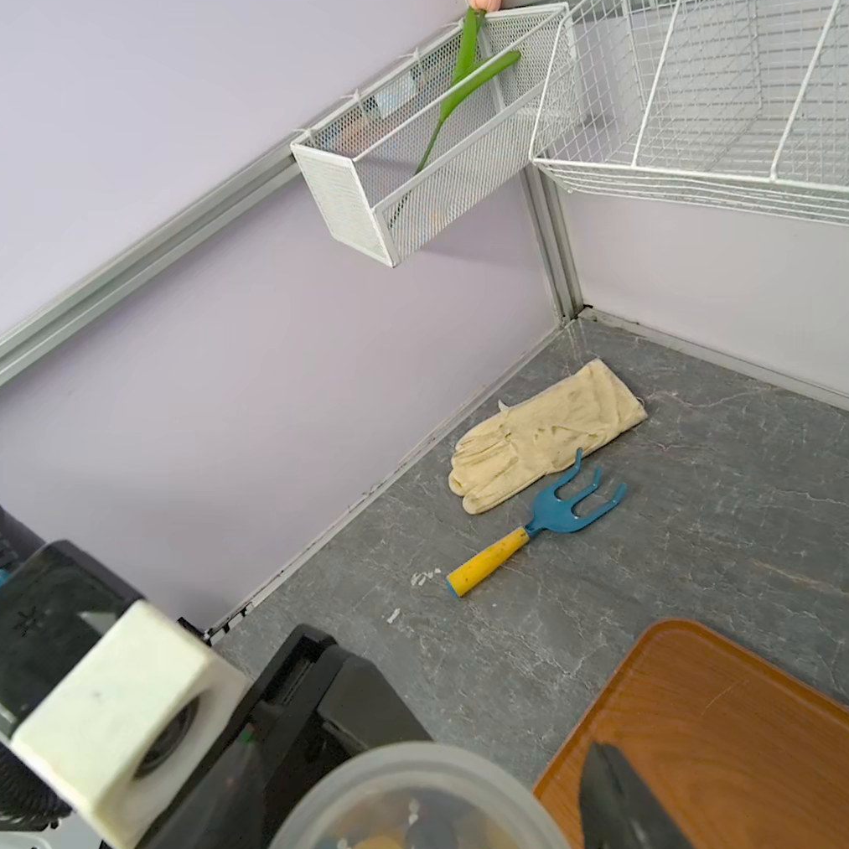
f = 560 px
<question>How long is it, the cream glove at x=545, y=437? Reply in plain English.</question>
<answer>The estimated length of the cream glove at x=545, y=437 is 24.7 centimeters.</answer>
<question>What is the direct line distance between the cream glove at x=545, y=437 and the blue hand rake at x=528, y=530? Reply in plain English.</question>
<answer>Straight-line distance, the cream glove at x=545, y=437 to the blue hand rake at x=528, y=530: 13.1 centimeters.</answer>
